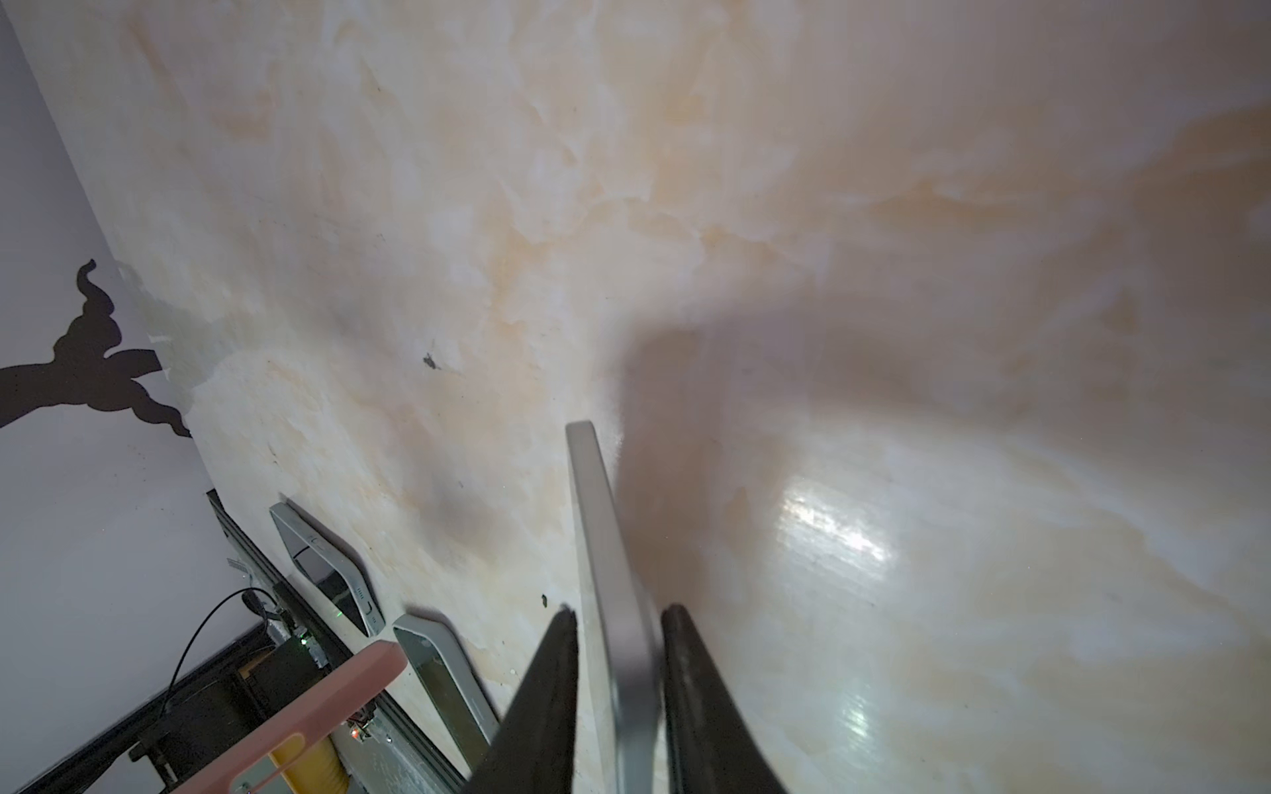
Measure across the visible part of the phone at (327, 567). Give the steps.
Actual size ≈ 15.2 cm
Edges: (271, 507), (383, 627)
Size in pixels = √((383 − 271)² + (627 − 507)²) = 164 px
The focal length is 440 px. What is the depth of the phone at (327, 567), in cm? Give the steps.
Distance from the camera = focal length × actual size ÷ size in pixels = 440 × 15.2 ÷ 164 = 40.8 cm
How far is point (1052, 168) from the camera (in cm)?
7.1
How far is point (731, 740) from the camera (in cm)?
6.1
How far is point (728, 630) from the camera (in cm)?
14.7
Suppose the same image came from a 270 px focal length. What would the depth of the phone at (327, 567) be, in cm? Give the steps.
Distance from the camera = focal length × actual size ÷ size in pixels = 270 × 15.2 ÷ 164 = 25.0 cm
